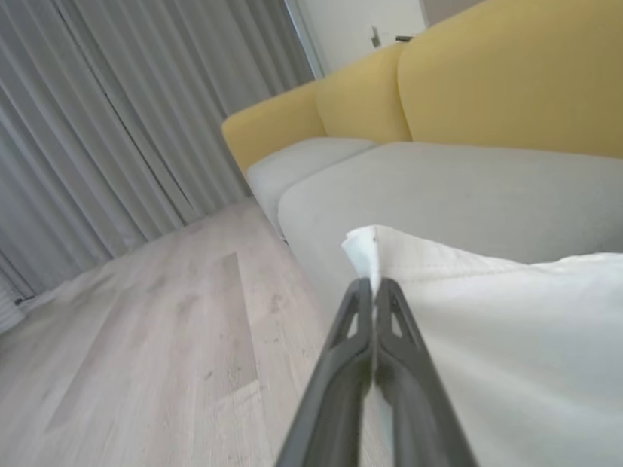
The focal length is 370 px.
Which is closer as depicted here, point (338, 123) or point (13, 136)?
point (338, 123)

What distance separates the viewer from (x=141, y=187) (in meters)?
3.284

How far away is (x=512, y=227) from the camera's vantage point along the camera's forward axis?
1.617ft

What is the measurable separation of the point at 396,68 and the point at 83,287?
2.619 meters

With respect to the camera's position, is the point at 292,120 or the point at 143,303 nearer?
the point at 143,303

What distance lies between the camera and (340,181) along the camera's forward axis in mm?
1084

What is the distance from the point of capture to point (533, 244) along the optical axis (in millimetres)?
447

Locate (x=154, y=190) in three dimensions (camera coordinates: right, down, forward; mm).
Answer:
(-1286, -346, 3312)

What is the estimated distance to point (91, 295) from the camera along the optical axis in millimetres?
2557

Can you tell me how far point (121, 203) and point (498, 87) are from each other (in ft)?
10.234

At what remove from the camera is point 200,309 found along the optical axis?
1.620 metres

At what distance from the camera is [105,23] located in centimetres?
298.6

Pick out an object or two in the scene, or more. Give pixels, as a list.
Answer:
- white sleeve (553, 365)

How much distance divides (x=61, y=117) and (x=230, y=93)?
124.0cm

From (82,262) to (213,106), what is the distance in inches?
66.11

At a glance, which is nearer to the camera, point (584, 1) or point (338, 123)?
point (584, 1)

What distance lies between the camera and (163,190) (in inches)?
131.06

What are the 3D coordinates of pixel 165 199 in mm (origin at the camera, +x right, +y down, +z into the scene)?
(-1210, -281, 3344)
